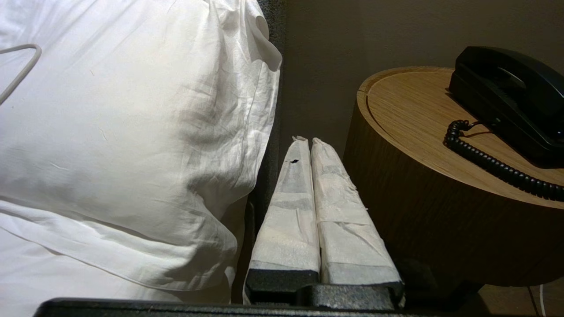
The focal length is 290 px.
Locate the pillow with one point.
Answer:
(132, 131)

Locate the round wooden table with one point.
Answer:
(410, 131)

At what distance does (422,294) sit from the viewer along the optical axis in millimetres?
817
